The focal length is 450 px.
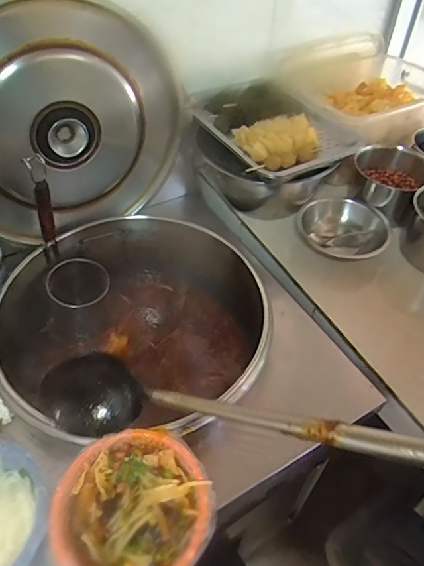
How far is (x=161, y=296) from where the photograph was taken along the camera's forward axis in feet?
3.38

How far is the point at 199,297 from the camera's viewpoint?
1037 millimetres

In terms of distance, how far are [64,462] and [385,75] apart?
120.6 cm

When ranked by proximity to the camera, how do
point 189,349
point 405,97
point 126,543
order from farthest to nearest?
point 405,97 > point 189,349 > point 126,543

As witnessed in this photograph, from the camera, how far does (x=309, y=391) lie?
78.2 centimetres

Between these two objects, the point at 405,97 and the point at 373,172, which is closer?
the point at 373,172

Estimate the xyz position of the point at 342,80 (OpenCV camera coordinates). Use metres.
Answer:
(0.367, -0.573, 1.258)

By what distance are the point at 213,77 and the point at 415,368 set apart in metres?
0.85

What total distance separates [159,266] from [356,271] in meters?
0.43

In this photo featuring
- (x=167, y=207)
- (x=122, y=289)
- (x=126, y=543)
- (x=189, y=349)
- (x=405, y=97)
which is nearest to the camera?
(x=126, y=543)

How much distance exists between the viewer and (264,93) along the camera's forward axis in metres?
0.97

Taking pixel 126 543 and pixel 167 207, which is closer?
pixel 126 543

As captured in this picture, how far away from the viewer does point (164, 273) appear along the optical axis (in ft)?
3.36

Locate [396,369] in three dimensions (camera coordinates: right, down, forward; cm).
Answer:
(32.6, 15.1, 81.7)

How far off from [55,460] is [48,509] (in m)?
0.12

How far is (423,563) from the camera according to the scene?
43.41 inches

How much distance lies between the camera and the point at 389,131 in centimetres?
106.6

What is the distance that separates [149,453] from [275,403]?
262 millimetres

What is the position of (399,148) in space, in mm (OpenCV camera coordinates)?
(447, -324, 1077)

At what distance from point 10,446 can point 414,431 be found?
609mm

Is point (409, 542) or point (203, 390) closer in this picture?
point (203, 390)

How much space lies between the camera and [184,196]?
1.10 metres

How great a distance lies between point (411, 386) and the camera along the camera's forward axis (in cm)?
79.2
